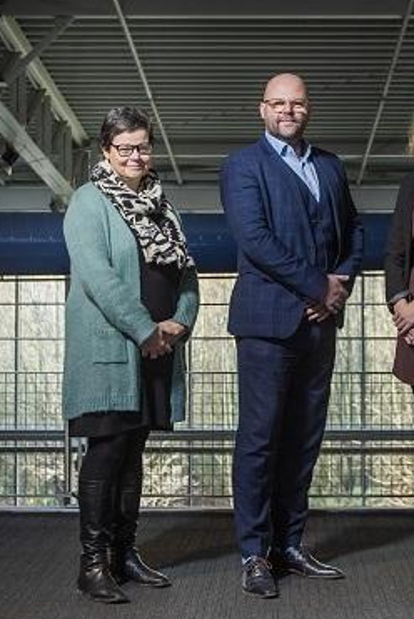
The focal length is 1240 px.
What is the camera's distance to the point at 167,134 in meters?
11.0

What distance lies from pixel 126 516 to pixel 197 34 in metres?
5.06

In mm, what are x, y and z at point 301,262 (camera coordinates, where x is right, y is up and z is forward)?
(256, 126, 3374)

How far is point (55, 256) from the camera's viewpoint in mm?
7655

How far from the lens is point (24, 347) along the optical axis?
1561 cm

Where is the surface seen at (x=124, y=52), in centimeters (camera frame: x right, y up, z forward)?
(-55, 172, 850)

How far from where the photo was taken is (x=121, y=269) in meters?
3.42

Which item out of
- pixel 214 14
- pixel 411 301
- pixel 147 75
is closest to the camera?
pixel 411 301

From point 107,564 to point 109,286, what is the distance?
2.48 feet

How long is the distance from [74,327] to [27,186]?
9.21m

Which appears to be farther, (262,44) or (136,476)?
(262,44)

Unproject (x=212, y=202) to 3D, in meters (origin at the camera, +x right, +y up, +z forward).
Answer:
(0.06, 1.03, 12.14)

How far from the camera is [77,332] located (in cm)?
338

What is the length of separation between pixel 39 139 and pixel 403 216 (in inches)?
246

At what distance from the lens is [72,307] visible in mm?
3424

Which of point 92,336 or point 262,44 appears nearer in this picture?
point 92,336

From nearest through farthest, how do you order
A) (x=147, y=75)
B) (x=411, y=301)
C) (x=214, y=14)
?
(x=411, y=301) → (x=214, y=14) → (x=147, y=75)

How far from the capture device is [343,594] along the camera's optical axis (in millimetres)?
3288

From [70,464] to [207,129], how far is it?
17.1ft

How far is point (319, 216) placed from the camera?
11.5ft

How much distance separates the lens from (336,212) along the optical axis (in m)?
3.52

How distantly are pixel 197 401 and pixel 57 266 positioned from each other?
5595mm

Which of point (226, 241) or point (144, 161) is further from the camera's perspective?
point (226, 241)
